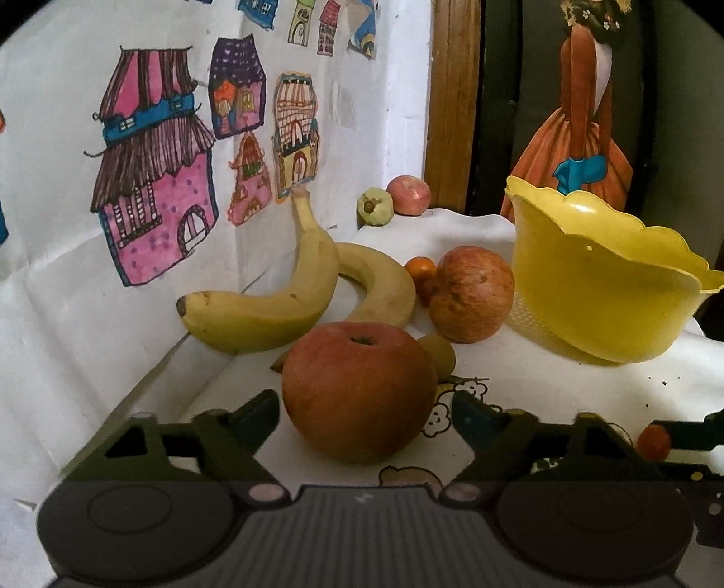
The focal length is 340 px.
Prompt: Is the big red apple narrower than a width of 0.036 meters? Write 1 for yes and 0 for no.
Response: 0

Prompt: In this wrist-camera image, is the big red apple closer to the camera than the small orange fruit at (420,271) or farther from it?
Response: closer

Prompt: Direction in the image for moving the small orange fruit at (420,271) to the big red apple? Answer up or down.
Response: down

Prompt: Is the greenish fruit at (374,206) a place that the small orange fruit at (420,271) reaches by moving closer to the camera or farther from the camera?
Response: farther

